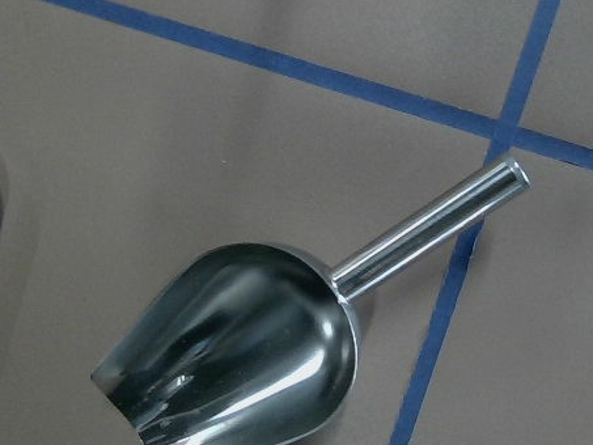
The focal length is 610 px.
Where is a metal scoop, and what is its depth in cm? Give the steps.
Position in the image: (244, 352)
Edges: (135, 430), (517, 162)
Size in pixels = √((517 - 135)² + (430 - 162)²) = 467 px
Real size ≈ 23.0 cm
Depth = focal length × real size / size in pixels = 610 × 23.0 / 467 = 30.0 cm
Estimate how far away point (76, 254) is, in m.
0.324
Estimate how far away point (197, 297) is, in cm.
28.7
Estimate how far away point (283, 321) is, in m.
0.286
